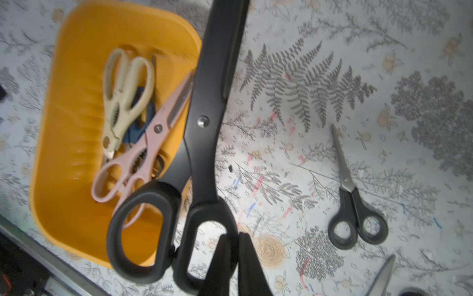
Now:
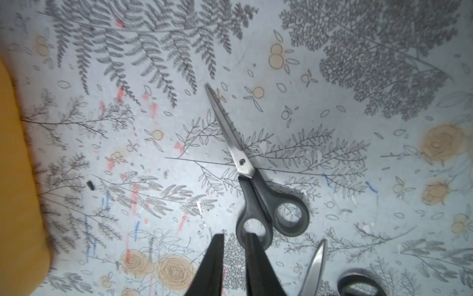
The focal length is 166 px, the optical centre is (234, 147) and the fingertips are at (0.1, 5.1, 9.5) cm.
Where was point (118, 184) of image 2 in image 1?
[249, 172]
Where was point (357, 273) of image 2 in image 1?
[416, 291]
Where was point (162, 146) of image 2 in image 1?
[290, 155]
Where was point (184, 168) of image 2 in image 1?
[300, 173]
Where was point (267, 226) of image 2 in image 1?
[354, 232]
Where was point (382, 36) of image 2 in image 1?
[457, 123]
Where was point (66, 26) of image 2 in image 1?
[254, 71]
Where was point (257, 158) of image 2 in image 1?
[355, 180]
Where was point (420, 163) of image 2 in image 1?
out of view
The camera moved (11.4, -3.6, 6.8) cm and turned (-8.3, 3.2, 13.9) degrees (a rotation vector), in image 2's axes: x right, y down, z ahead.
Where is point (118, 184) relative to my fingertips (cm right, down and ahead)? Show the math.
Match in image 1: (249, 172)
Lens distortion: small
With the camera's turn undone = (249, 172) rotated by (8.3, -3.2, -13.9) degrees = (242, 145)
Parallax in x = 242 - 118 = 124 px
Pixels from centre = 242 - 234 = 8 px
Depth = (focal length * move right - pixels from centre * move ahead) / parallax = (166 * 11.4 - 8 * 6.8) / 124 = (1892.4 - 54.4) / 124 = 1838 / 124 = 14.8 cm
Right of the camera: about -10.4 cm
Down from the camera: about 3.0 cm
From the fingertips = (right, down, depth) - fingertips = (-10.4, 3.0, 14.8) - (0.1, 5.1, 9.5) = (-10.5, -2.1, 5.3) cm
Would closing now pinch that exact spot? no
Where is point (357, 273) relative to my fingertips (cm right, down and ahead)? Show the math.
Match in image 1: (416, 291)
Lens distortion: small
With the camera's turn undone = (416, 291) rotated by (8.3, -3.2, -13.9) degrees = (405, 209)
Parallax in y = 209 - 273 = -64 px
Pixels from centre = 209 - 147 = 62 px
Depth = (focal length * move down - pixels from centre * move ahead) / parallax = (166 * (-3.6) - 62 * 6.8) / (-64) = (-597.6 - 421.6) / (-64) = -1019.2 / (-64) = 15.9 cm
Right of the camera: about 11.9 cm
Down from the camera: about 11.2 cm
From the fingertips = (right, down, depth) - fingertips = (11.9, 11.2, 15.9) - (0.1, 5.1, 9.5) = (11.8, 6.1, 6.4) cm
Would closing now pinch that exact spot? no
